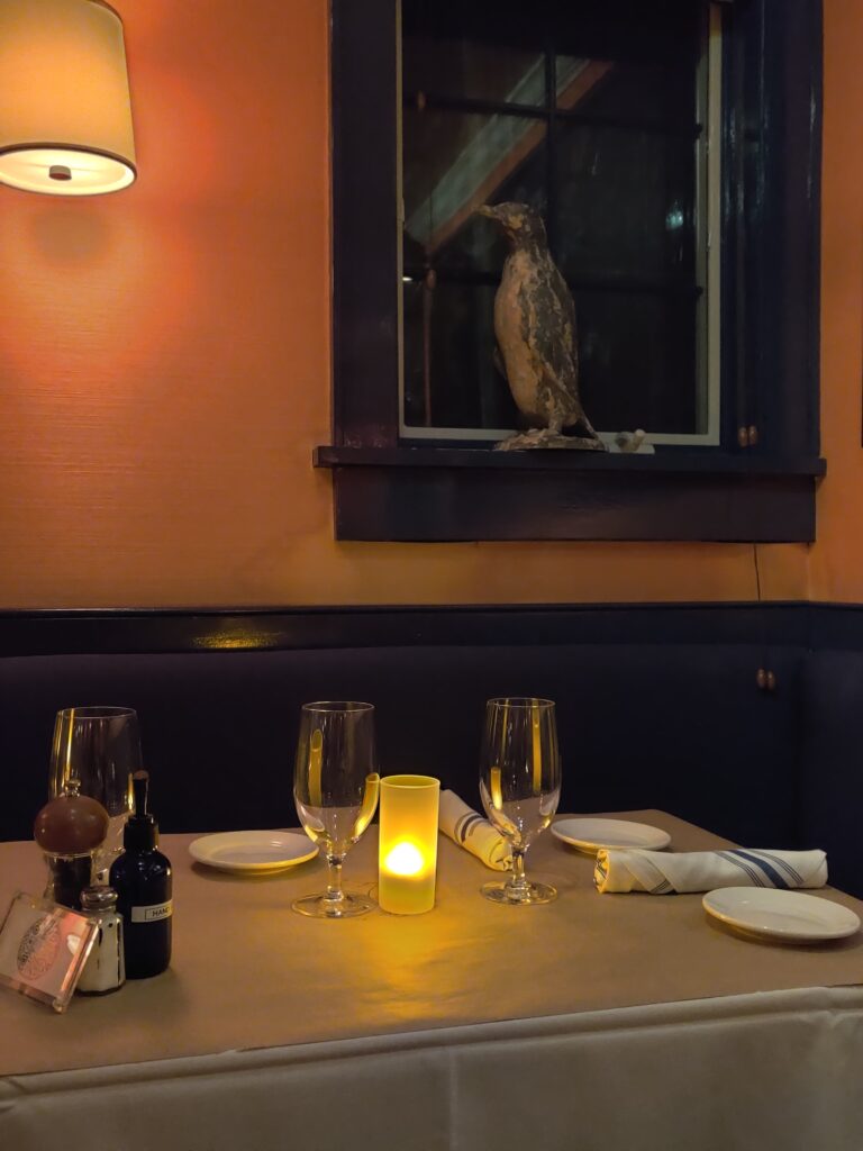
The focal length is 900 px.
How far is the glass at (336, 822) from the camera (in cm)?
87.2
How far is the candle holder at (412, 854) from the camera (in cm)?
87.3
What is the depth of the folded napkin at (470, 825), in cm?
110.5
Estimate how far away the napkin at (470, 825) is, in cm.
110.5
